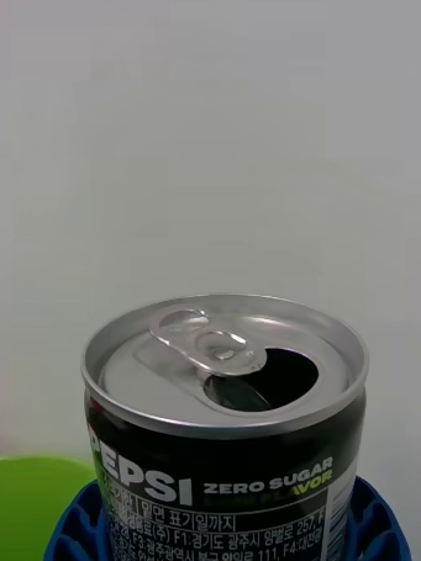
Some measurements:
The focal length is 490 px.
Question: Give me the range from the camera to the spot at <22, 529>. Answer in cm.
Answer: 32.8 cm.

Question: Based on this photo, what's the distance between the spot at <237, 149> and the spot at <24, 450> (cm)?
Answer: 29.6 cm.

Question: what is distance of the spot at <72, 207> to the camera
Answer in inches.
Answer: 10.9 in.

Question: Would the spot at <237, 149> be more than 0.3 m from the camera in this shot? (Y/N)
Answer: N.

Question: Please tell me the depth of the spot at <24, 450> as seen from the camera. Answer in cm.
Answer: 37.8 cm.

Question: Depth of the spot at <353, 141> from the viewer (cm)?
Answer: 19.7 cm.

